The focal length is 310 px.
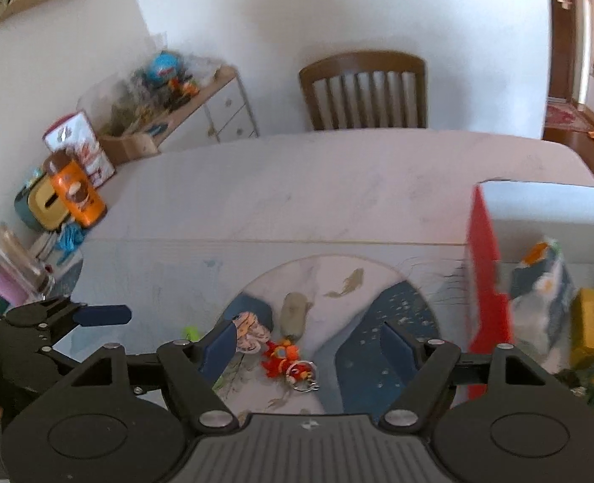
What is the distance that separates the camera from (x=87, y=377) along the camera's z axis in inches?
2.59

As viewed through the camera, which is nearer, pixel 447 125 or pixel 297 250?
pixel 297 250

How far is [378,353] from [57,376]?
0.262m

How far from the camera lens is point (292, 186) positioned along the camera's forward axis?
19.64 inches

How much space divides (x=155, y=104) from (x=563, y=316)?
128.6 centimetres

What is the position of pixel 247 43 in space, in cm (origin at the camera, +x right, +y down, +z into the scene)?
(-20.6, -80.0, 108.8)

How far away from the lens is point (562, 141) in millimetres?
1556

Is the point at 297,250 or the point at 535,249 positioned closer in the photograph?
the point at 535,249

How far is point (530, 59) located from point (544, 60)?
66 mm

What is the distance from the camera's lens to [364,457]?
0.042 m

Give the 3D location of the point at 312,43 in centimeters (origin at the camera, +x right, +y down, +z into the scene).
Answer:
(5.2, -76.0, 104.1)

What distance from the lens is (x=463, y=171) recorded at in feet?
1.396

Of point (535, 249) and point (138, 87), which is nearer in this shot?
point (535, 249)

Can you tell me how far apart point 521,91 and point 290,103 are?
972mm

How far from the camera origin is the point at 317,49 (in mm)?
1056

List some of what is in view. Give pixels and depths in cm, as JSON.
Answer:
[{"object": "round mat", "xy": [346, 277], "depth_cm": 34.9}, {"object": "red box", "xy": [483, 264], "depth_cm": 22.3}]

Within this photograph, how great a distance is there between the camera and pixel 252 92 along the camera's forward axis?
1.252m

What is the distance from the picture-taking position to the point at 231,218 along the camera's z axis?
48.3 cm
